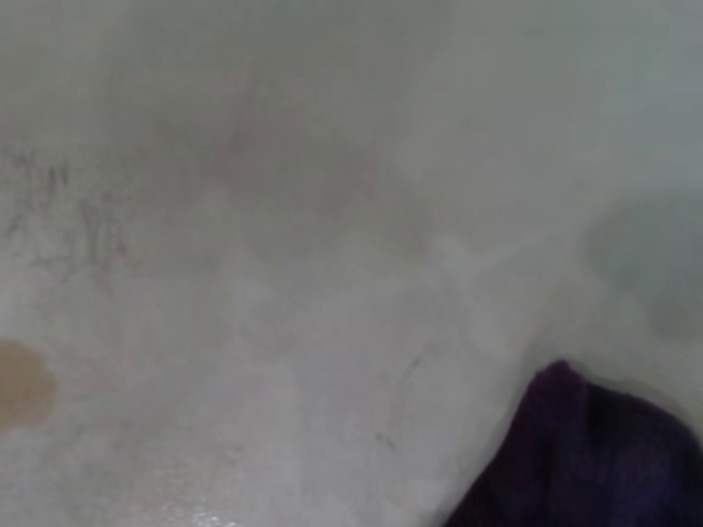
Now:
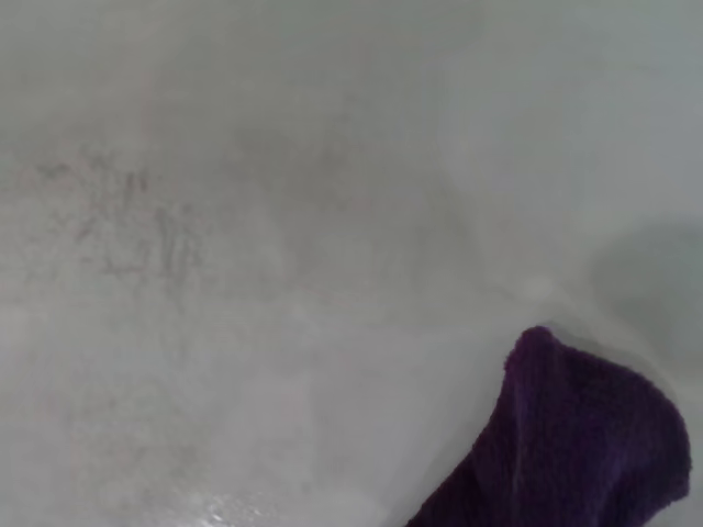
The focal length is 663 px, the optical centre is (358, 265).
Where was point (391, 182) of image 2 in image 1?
[299, 157]
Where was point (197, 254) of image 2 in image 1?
[120, 239]
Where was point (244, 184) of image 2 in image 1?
[160, 170]
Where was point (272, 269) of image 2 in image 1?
[193, 247]
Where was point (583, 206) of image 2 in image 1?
[479, 166]
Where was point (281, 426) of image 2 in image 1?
[212, 393]
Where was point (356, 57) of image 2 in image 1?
[259, 42]
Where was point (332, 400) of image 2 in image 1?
[257, 364]
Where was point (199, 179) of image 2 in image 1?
[117, 168]
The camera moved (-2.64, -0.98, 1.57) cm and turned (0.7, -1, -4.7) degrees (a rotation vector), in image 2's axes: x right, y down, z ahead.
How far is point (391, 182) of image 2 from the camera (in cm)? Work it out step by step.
Match in image 1: (299, 157)
Lens distortion: small
With the camera's turn undone = (299, 157) rotated by (-0.7, 1, 4.7) degrees = (319, 161)
Parallax in x = 319 − 391 = -72 px
Pixels from centre = 319 − 358 = -39 px
Depth = (focal length × move right − pixels from centre × move ahead) / parallax = (663 × (-2.64) − (-39) × 1.57) / (-72) = (-1750.32 − (-61.23)) / (-72) = -1689.09 / (-72) = 23.5 cm
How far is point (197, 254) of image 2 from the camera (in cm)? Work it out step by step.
Match in image 1: (120, 239)
Lens distortion: small
With the camera's turn undone = (120, 239) rotated by (-0.7, 1, 4.7) degrees = (136, 228)
Parallax in x = 136 − 197 = -61 px
Pixels from centre = 136 − 358 = -222 px
Depth = (focal length × move right − pixels from centre × move ahead) / parallax = (663 × (-2.64) − (-222) × 1.57) / (-61) = (-1750.32 − (-348.54)) / (-61) = -1401.78 / (-61) = 23.0 cm
